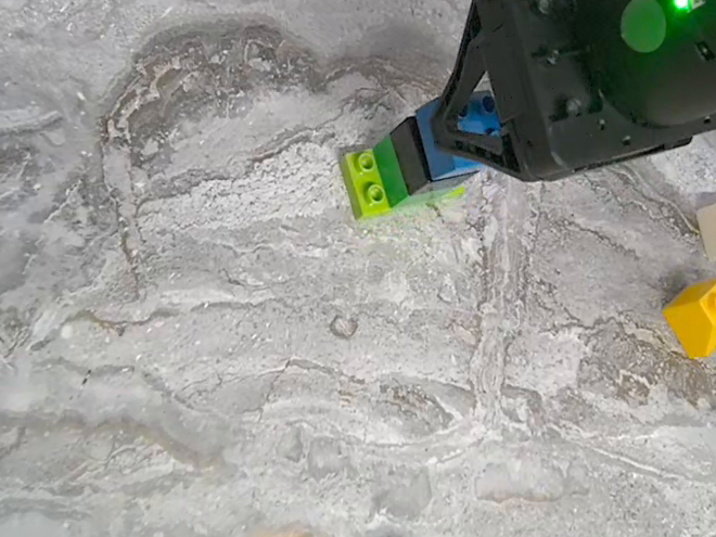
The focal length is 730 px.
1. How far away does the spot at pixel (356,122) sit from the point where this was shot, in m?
Maybe 0.380 metres.
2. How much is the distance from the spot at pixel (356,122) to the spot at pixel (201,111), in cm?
Estimated: 8.2 centimetres.
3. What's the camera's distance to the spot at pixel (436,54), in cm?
Roughly 41.1 centimetres from the viewpoint.
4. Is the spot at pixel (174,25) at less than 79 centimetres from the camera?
Yes
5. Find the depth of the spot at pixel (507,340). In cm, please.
Somewhere near 38.8 centimetres.
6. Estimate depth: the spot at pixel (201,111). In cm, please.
The camera is 34.6 centimetres from the spot at pixel (201,111).
